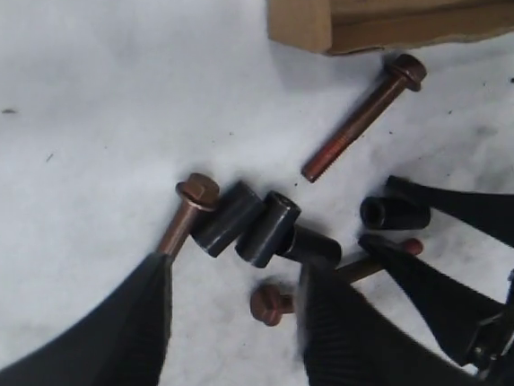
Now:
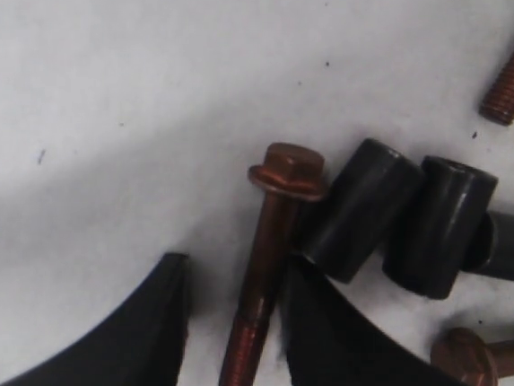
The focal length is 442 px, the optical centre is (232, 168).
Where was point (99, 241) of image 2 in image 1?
[73, 212]
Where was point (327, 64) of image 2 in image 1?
[230, 134]
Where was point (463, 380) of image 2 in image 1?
[264, 313]
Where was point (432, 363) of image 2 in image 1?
[250, 303]
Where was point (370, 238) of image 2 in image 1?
[233, 233]
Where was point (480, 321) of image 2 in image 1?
[280, 282]
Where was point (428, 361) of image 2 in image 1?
[248, 302]
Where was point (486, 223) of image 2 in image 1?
[291, 230]
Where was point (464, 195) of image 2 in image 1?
[282, 216]
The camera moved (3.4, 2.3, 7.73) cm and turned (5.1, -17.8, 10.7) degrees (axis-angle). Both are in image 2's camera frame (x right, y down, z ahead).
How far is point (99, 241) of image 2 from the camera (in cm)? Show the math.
In image 1: (73, 212)
Lens distortion: small
Without the rotation = (73, 212) rotated by (-5.1, 17.8, -10.7) degrees = (229, 264)
Disparity in x = 229 − 99 = 130 px
Pixels from centre = 229 − 232 = -3 px
Depth = (focal length × move right − pixels from centre × move ahead) ÷ disparity = (442 × 3.4 − (-3) × 7.73) ÷ 130 = (1502.8 − (-23.19)) ÷ 130 = 1525.99 ÷ 130 = 11.7 cm
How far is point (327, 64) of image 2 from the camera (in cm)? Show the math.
In image 1: (230, 134)
Lens distortion: small
Without the rotation = (230, 134) rotated by (-5.1, 17.8, -10.7) degrees = (368, 161)
Disparity in y = 161 − 64 = 97 px
Pixels from centre = 161 − 168 = -7 px
Depth = (focal length × move down − pixels from centre × move ahead) ÷ disparity = (442 × 2.3 − (-7) × 7.73) ÷ 97 = (1016.6 − (-54.11)) ÷ 97 = 1070.71 ÷ 97 = 11.0 cm
